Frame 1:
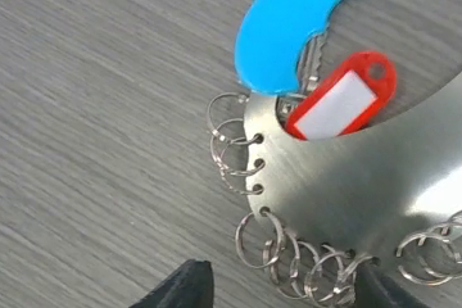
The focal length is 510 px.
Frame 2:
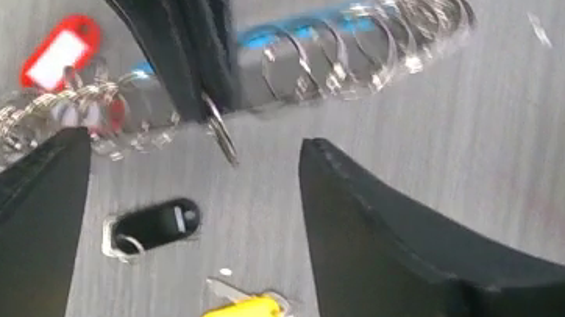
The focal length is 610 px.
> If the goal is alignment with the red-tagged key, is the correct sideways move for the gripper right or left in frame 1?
Right
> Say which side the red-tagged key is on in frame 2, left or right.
Left
